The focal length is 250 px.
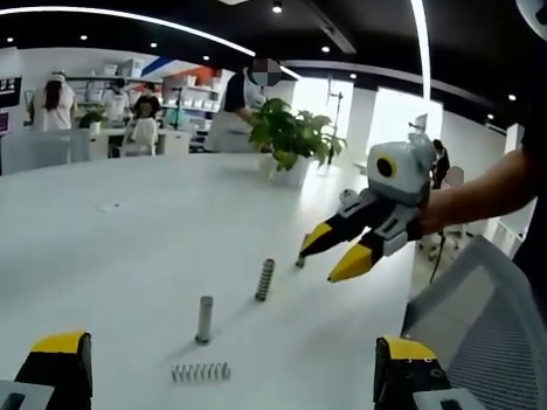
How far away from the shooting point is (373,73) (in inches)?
180.66

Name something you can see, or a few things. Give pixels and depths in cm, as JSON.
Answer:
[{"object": "plant", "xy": [296, 137], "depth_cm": 88.1}]

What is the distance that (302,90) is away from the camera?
5415 millimetres

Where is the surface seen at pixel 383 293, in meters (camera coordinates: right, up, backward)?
(0.190, -0.143, -0.367)

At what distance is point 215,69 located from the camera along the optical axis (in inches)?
200.67

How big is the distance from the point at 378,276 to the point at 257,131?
2.345 feet

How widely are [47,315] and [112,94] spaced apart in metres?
4.546

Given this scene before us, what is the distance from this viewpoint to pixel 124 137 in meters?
2.370

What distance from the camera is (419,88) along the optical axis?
4.192 metres

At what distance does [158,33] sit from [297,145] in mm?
5072

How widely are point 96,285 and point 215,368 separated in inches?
7.34

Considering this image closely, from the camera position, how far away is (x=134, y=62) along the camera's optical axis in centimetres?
365.6

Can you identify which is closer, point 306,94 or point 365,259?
point 365,259

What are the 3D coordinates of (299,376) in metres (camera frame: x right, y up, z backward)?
(0.031, -0.165, -0.197)

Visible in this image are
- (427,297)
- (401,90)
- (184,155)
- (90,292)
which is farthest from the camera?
(401,90)

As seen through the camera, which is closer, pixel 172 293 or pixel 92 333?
pixel 92 333

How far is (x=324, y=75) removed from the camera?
526.0 cm

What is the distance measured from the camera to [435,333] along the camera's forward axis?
25.6 centimetres
